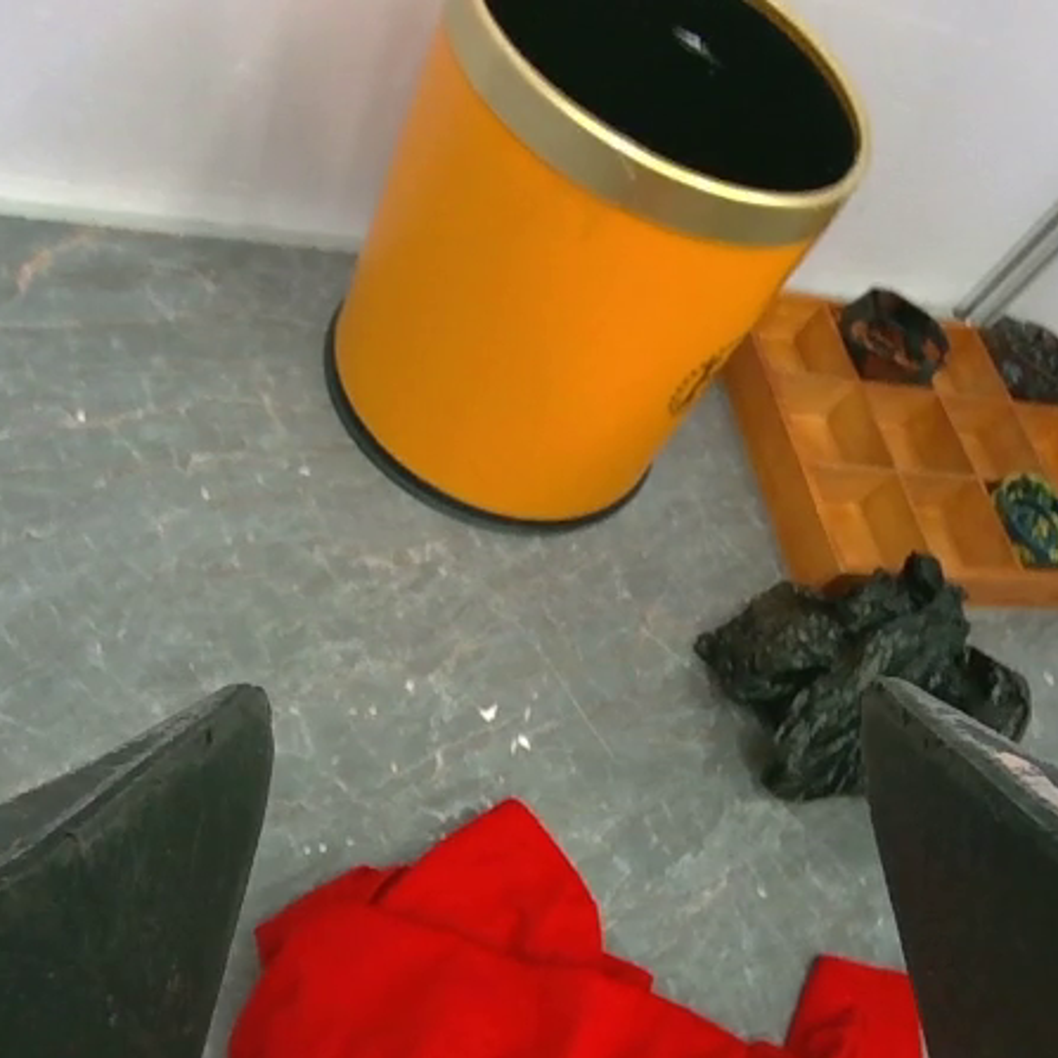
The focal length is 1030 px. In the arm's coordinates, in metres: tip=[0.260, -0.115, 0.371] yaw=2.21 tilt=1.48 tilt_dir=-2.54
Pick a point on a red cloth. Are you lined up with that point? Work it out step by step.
Red cloth: at (450, 1016)
Spot straight below the gripper: (258, 1051)
Gap right in the picture ≈ 0.079 m
Gap up in the picture ≈ 0.019 m
Picture right, in the arm's axes = (cos(yaw), sin(yaw)) = (cos(2.21), sin(2.21)) = (-0.597, 0.803)
Picture up, in the arm's axes = (-sin(yaw), cos(yaw)) = (-0.803, -0.597)
Move = gap right × picture right + gap up × picture up = 0.079 × (-0.597, 0.803) + 0.019 × (-0.803, -0.597) = (-0.062, 0.052) m
Target = tip + move = (0.260, -0.115) + (-0.062, 0.052) = (0.198, -0.063) m
Length of the move = √((-0.062)² + 0.052²) = 0.081 m
Lined up (within 0.02 m)? 0.081 ≥ 0.02, so no
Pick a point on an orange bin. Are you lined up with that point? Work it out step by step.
Orange bin: at (666, 226)
Spot straight below the gripper: (258, 1051)
Gap right in the picture ≈ 0.097 m
Gap up in the picture ≈ 0.305 m
Picture right, in the arm's axes = (cos(yaw), sin(yaw)) = (cos(2.21), sin(2.21)) = (-0.597, 0.803)
Picture up, in the arm's axes = (-sin(yaw), cos(yaw)) = (-0.803, -0.597)
Move = gap right × picture right + gap up × picture up = 0.097 × (-0.597, 0.803) + 0.305 × (-0.803, -0.597) = (-0.303, -0.104) m
Target = tip + move = (0.260, -0.115) + (-0.303, -0.104) = (-0.043, -0.219) m
Length of the move = √((-0.303)² + (-0.104)²) = 0.320 m
Lined up (within 0.02 m)? 0.320 ≥ 0.02, so no
